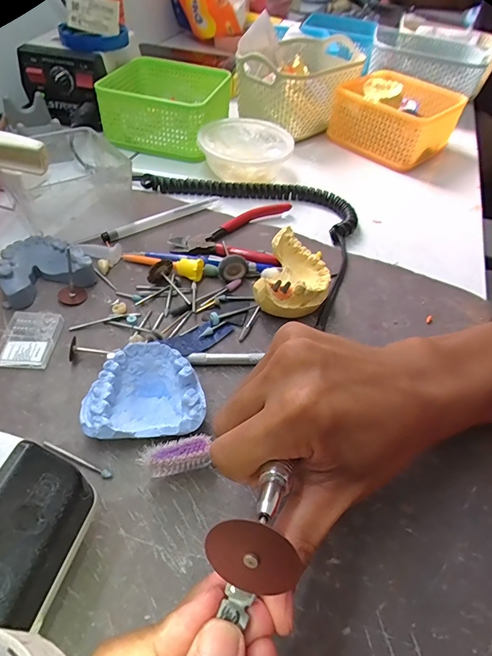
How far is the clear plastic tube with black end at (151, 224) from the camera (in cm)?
39.1
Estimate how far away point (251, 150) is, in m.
0.44
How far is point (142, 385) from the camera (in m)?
0.23
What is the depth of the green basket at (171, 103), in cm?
50.9
